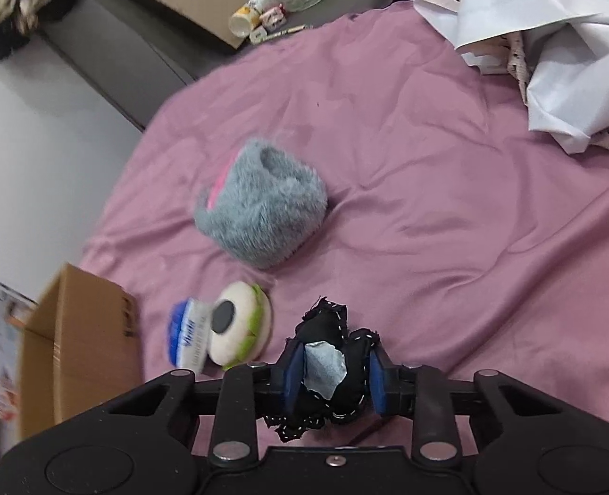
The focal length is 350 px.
Am I right that pixel column 72, row 279 is closer to the camera than pixel column 247, row 296, or not? -> No
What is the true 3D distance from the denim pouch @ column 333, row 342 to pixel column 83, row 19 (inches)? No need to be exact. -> I don't see the denim pouch anywhere in the frame.
How far into the scene is pixel column 416, row 272, counting from the camera (inches)? No need to be exact. -> 7 inches
Locate a black stitched cloth toy with one point. -> column 331, row 346
